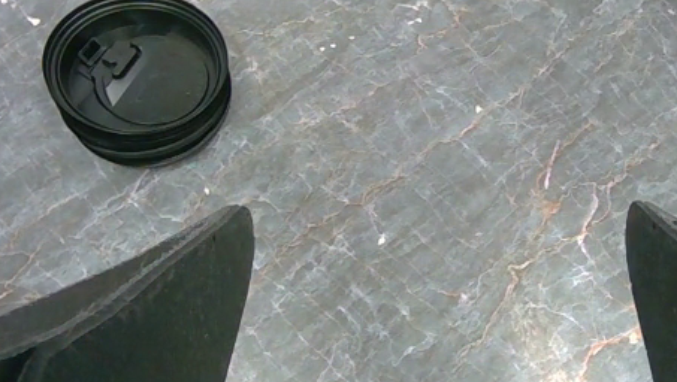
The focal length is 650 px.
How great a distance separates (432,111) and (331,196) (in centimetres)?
8.5

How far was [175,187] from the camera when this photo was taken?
40.1 cm

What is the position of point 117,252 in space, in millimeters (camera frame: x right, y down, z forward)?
(-121, 34, 391)

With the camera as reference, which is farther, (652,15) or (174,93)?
(652,15)

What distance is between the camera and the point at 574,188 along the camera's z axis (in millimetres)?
396

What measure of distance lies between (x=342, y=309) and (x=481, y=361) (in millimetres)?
85

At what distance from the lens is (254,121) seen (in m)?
0.411

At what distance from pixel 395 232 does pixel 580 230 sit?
0.116 metres

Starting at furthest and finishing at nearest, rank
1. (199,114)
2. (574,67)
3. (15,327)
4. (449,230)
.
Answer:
(574,67) → (449,230) → (199,114) → (15,327)

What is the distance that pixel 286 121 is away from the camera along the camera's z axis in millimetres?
411

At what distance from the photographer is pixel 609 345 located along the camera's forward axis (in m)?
0.371

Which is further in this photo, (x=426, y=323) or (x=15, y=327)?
(x=426, y=323)

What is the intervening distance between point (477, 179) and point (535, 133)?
5.2cm

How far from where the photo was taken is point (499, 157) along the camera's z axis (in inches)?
15.84

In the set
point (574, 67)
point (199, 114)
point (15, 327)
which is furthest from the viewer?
point (574, 67)

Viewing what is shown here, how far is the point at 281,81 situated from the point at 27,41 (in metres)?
0.157

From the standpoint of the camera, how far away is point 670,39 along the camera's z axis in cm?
42.4

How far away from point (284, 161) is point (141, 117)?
8.5 centimetres

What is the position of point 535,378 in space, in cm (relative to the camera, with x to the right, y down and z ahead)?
(11.4, 10.8, 36.7)

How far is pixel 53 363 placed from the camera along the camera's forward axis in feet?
0.265

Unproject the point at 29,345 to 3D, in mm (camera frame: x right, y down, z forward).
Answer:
(-34, 17, 81)

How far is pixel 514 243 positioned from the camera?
1.273ft
